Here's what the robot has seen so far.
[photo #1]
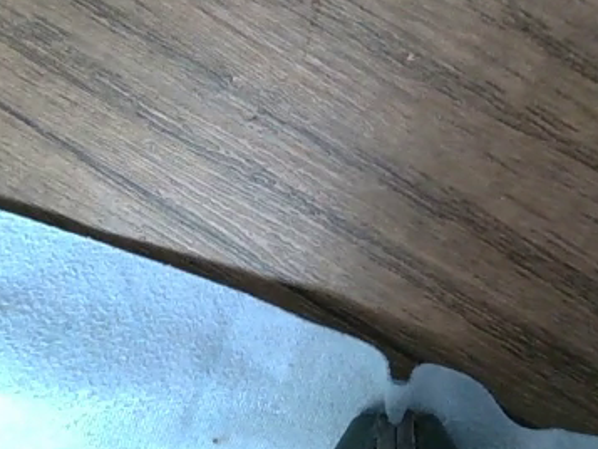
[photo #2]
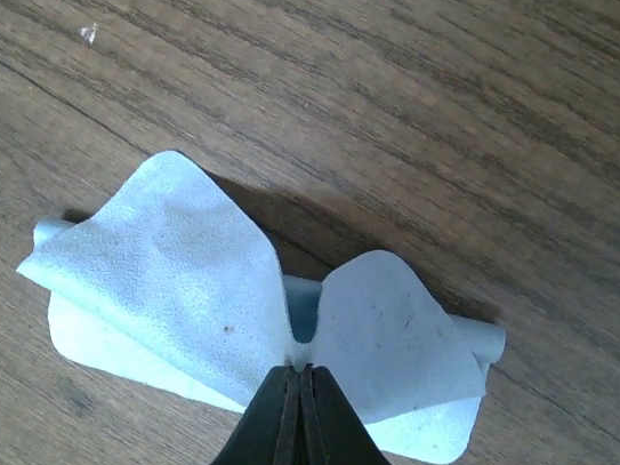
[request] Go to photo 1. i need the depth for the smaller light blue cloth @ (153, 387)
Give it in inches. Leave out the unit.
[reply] 3.9
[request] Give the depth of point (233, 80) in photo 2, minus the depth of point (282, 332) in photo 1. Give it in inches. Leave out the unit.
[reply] 1.1
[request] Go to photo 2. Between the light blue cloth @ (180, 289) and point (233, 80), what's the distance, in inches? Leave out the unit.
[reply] 2.4
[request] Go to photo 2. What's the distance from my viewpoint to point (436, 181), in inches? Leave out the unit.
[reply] 4.8
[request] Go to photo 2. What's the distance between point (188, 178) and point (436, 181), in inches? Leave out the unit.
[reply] 2.8
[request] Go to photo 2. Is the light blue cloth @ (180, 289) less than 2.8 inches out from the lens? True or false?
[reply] false
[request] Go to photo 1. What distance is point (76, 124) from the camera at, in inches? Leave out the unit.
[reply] 3.8
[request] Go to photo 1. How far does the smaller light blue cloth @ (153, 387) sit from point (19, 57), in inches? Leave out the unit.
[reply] 2.0
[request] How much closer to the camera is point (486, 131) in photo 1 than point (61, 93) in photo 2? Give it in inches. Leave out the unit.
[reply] 2.1
